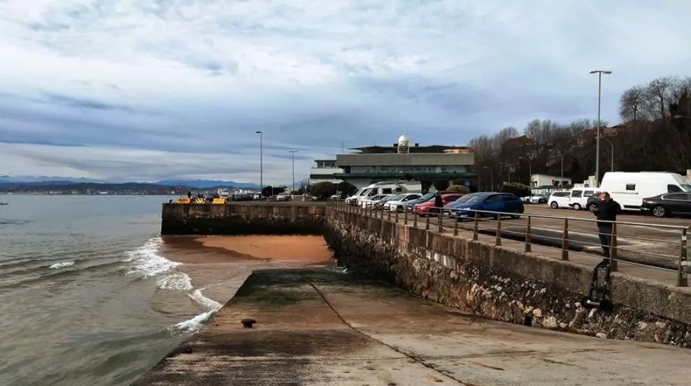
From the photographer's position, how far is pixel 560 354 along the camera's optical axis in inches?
241

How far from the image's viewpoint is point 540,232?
1786 centimetres

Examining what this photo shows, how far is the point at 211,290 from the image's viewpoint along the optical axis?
18641mm

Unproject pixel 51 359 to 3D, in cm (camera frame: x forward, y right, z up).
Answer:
(1077, -652, -370)

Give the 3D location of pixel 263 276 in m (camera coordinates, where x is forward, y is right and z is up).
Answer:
(18.48, -3.13, -3.19)

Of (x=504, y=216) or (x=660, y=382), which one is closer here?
(x=660, y=382)

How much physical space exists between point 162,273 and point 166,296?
6023 millimetres

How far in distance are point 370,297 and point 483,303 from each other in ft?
13.9

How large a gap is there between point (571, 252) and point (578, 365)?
157 inches

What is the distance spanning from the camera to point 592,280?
7.73m

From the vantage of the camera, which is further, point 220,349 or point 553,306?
point 553,306

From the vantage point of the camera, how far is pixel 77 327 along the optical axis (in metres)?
13.6

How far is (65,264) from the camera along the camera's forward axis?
2608 cm

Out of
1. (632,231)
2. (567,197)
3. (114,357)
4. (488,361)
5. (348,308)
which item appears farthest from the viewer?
(567,197)

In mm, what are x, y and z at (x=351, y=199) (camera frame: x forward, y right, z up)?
(43906, 537, -632)

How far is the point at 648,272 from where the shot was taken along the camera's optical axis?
7984 millimetres

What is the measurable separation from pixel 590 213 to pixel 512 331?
2435 centimetres

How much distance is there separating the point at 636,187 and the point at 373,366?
96.7ft

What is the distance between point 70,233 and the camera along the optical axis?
158 feet

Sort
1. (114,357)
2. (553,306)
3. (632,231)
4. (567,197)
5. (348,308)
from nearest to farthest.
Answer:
(553,306) → (114,357) → (348,308) → (632,231) → (567,197)

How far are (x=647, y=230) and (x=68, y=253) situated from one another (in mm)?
32407

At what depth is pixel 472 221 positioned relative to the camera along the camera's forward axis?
20891 mm

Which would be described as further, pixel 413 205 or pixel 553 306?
pixel 413 205
